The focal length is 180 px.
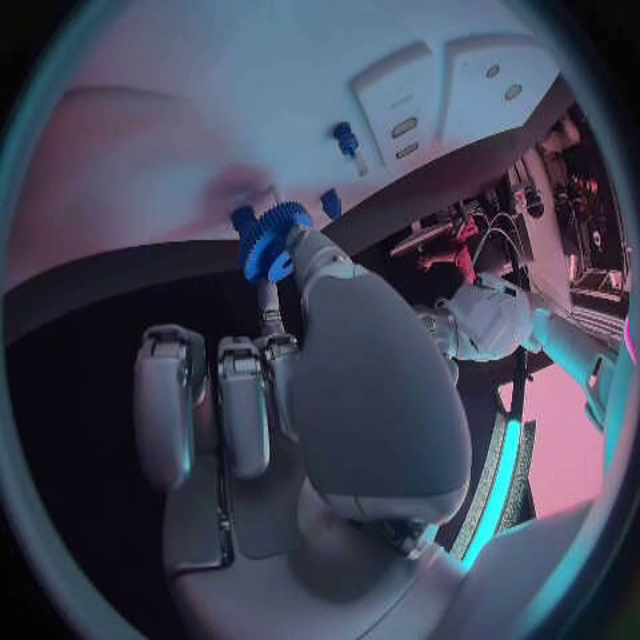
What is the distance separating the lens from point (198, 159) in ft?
0.246

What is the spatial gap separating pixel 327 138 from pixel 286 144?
3.1cm

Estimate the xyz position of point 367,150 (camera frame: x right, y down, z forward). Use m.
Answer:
(0.046, -0.122, 0.130)

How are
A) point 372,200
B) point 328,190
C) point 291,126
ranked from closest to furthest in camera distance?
1. point 291,126
2. point 328,190
3. point 372,200

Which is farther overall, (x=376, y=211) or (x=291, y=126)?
(x=376, y=211)

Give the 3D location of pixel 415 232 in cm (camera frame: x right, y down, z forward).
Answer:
(83.8, -58.6, 130.6)

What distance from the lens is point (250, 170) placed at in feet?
0.348

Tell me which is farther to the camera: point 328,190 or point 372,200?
point 372,200

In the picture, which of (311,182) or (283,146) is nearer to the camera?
(283,146)

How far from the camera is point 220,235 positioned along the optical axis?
16.8 cm

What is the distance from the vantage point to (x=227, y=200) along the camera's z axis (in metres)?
0.124

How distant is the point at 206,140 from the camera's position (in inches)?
2.65

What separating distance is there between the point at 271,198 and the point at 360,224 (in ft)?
0.807

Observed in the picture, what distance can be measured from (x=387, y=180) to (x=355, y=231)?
0.184 m

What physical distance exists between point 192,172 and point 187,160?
10 mm

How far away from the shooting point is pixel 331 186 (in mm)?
172

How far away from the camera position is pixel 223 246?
0.213 m

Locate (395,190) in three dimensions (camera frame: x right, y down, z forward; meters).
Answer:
(0.124, -0.161, 0.235)

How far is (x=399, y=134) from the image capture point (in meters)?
0.108

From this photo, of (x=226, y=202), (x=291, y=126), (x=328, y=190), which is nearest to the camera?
(x=291, y=126)

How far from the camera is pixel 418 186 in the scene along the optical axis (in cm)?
23.9

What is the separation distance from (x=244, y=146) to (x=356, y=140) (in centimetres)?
7.6

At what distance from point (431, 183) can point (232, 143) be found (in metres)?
0.316
